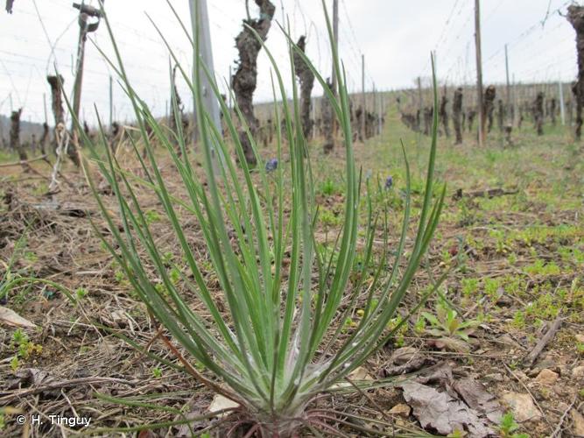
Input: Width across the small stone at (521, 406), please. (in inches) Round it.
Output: 1 inch
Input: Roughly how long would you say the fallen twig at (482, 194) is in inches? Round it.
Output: 8 inches
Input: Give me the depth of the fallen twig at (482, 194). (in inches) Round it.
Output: 59 inches
